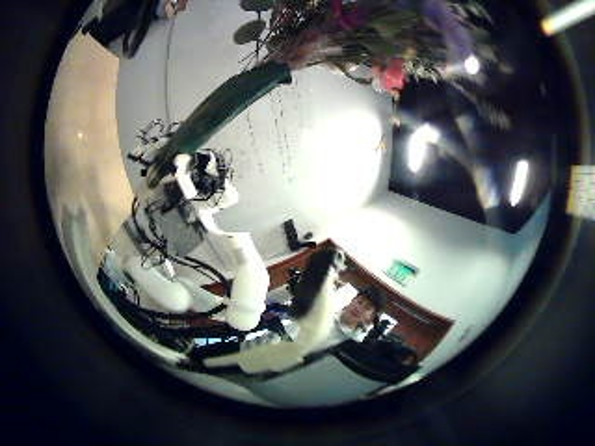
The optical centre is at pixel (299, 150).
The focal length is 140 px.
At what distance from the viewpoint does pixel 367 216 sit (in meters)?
1.748

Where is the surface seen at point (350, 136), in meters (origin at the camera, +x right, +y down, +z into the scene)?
(0.587, -0.164, 1.570)

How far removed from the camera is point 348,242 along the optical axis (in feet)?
4.577

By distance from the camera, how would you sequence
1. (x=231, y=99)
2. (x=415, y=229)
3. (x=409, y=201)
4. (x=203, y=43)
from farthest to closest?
1. (x=409, y=201)
2. (x=415, y=229)
3. (x=203, y=43)
4. (x=231, y=99)

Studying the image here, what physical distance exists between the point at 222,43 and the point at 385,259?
97.34 inches

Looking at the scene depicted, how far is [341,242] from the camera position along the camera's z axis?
1418mm

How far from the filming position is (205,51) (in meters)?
0.803

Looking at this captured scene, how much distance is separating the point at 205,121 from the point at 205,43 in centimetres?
121.5

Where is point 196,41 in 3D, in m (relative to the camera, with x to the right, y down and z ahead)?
(-0.812, -0.856, 0.745)

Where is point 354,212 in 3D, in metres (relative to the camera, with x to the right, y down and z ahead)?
(0.783, 0.892, 1.845)

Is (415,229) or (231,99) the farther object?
(415,229)

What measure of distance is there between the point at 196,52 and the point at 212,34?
0.209m

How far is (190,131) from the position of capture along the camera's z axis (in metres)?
0.139

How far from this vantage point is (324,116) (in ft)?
4.498

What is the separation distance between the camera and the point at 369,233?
4.775 feet

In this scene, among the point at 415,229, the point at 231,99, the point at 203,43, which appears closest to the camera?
the point at 231,99

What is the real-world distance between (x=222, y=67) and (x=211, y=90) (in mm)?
197

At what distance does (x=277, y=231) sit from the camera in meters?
1.342

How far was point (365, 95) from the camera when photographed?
1.588 meters

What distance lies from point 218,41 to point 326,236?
2268 millimetres

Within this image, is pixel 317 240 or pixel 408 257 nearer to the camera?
pixel 408 257

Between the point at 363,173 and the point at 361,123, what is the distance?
67.4 cm
